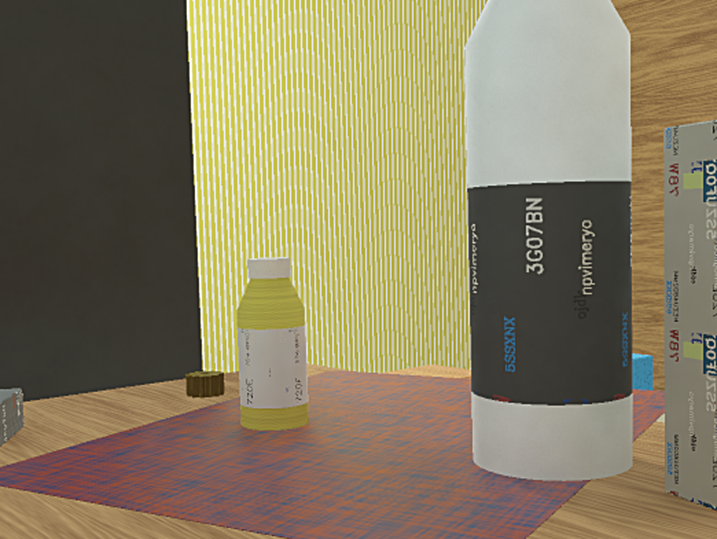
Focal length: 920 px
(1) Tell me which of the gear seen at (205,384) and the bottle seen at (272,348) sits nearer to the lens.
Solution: The bottle.
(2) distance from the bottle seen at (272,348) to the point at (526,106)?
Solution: Looks like 241 mm.
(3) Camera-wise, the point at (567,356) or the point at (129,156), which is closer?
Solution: It's the point at (567,356).
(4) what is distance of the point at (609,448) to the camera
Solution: 490 mm or so.
